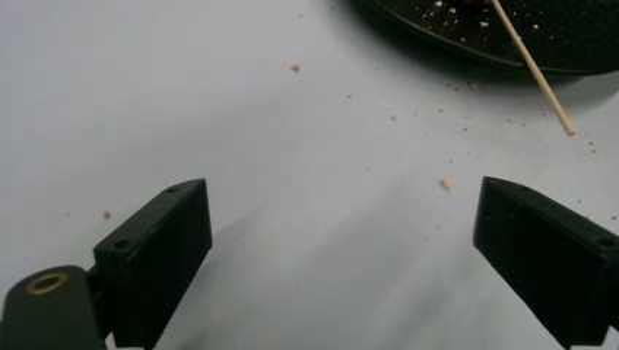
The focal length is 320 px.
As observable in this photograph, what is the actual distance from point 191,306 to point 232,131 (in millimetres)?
72

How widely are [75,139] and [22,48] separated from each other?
0.067m

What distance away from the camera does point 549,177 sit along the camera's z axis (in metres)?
0.145

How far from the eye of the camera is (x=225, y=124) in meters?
0.140

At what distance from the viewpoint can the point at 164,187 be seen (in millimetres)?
121

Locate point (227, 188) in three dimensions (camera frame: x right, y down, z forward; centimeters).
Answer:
(-3.2, 0.5, 12.3)

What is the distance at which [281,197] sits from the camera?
0.124m

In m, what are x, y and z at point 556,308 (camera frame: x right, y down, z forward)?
(0.053, 0.028, 0.067)

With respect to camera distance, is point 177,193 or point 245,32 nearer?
point 177,193

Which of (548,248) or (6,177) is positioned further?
(6,177)

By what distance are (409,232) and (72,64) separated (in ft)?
0.561

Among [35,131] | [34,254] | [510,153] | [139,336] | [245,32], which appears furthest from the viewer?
[245,32]

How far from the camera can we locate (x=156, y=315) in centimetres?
6.6

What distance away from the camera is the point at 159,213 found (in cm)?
7.0

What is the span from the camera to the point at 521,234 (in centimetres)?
7.6

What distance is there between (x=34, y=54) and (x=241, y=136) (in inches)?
4.35

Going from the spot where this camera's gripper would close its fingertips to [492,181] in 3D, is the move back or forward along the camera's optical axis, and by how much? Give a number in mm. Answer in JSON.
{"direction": "back", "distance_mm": 26}

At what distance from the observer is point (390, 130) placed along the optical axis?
14.9 cm

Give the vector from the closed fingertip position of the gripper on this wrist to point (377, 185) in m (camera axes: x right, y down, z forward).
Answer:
(0.019, -0.003, 0.019)

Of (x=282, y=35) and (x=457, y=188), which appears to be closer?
(x=457, y=188)

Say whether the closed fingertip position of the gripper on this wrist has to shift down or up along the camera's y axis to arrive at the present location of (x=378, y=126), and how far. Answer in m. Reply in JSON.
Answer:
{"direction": "up", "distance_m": 0.031}

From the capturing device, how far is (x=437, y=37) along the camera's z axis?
0.500 ft

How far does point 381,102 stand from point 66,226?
5.55 inches

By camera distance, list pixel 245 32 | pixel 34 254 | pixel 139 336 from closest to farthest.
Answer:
pixel 139 336
pixel 34 254
pixel 245 32

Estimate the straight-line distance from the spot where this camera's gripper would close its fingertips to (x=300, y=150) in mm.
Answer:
33

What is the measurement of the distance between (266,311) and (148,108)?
101mm

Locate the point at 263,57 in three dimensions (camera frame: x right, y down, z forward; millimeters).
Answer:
(-24, -62, 166)
